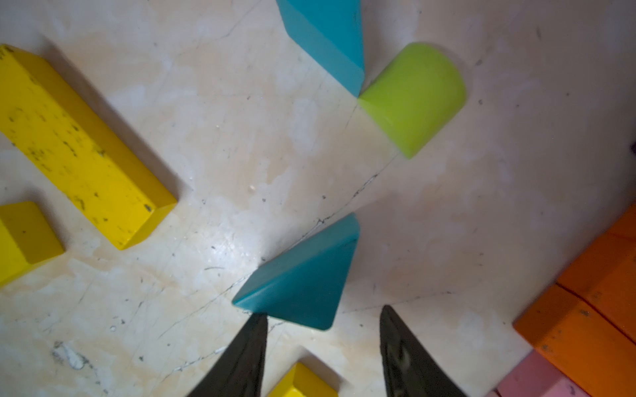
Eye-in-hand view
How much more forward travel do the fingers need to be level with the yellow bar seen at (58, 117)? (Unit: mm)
36 millimetres
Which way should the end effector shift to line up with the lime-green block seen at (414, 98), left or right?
Right
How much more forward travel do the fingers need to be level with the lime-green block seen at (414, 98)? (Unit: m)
0.030 metres
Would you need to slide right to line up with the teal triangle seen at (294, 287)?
Nope
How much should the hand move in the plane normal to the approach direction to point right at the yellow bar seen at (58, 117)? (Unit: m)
0.113 metres to the left, then 0.073 metres up
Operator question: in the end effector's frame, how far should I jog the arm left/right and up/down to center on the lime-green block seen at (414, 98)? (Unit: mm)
36 millimetres to the right, then 81 millimetres up
